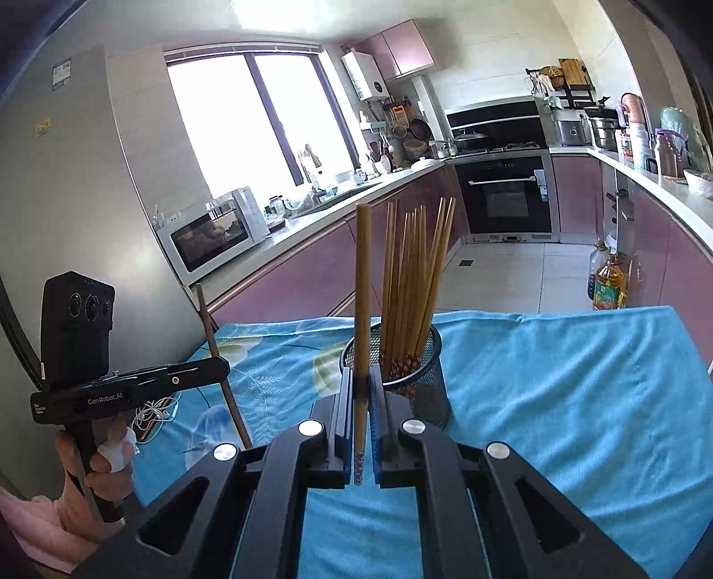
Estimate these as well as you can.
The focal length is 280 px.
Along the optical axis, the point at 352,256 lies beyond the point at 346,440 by 4 feet.
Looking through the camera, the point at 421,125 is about 8 feet away.
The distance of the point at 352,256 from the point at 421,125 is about 7 feet.
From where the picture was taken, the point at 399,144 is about 8 feet away.
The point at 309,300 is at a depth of 4 feet.
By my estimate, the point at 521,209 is 6 feet from the camera.
